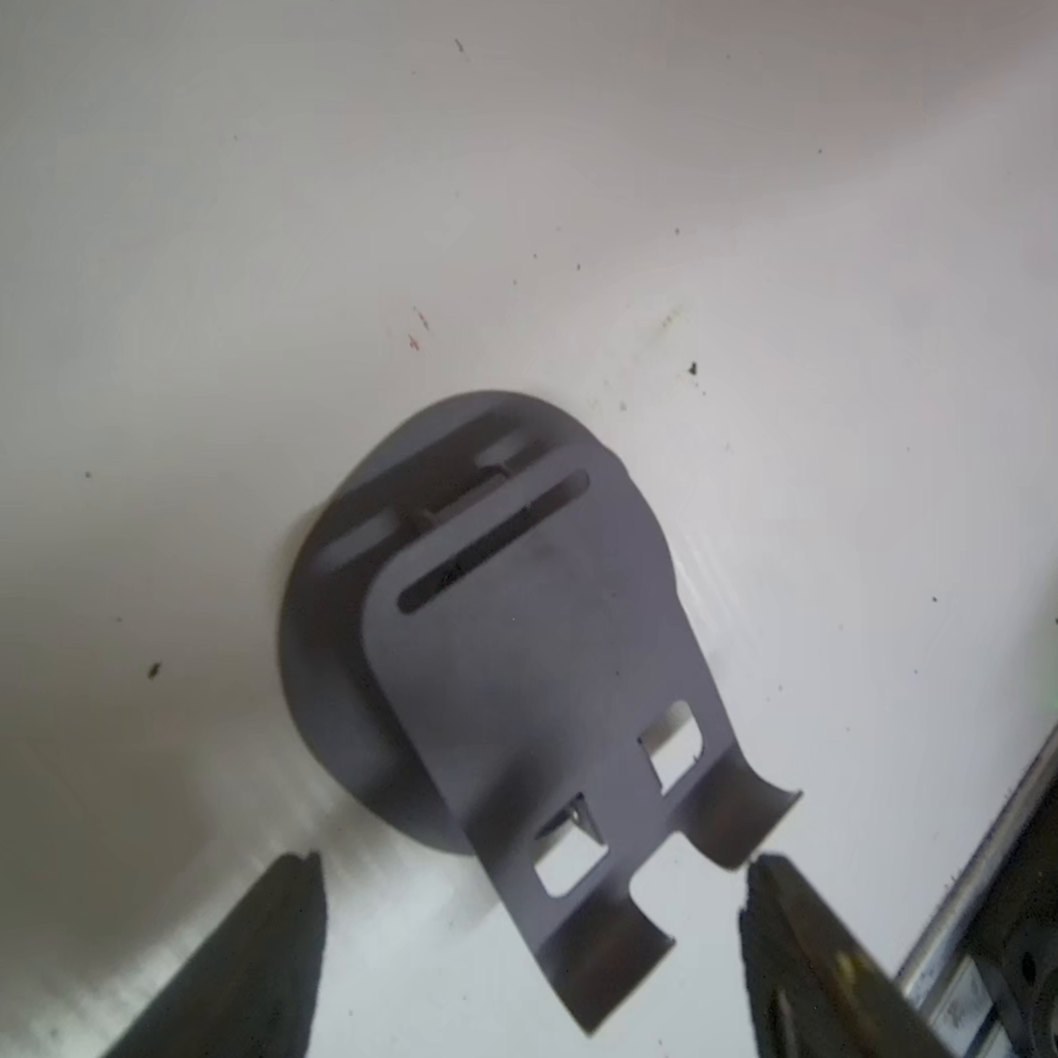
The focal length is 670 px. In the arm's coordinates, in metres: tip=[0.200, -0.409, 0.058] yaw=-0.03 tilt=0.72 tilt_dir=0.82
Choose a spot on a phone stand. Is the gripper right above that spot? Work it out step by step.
Phone stand: pixel (545, 658)
Going straight down, the gripper lands at: (469, 830)
Offset right in the picture ≈ 0.013 m
Offset up in the picture ≈ 0.026 m
Picture right, in the arm's axes = (cos(yaw), sin(yaw)) = (cos(-0.03), sin(-0.03)) = (1.000, -0.030)
Picture up, in the arm's axes = (-sin(yaw), cos(yaw)) = (0.030, 1.000)
Move = offset right · picture right + offset up · picture up = 0.013 · (1.000, -0.030) + 0.026 · (0.030, 1.000) = (0.014, 0.026) m
Target = tip + move = (0.200, -0.409) + (0.014, 0.026) = (0.214, -0.383) m
Length of the move = √(0.014² + 0.026²) = 0.030 m
Lined up (within 0.02 m)? 0.030 ≥ 0.02, so no
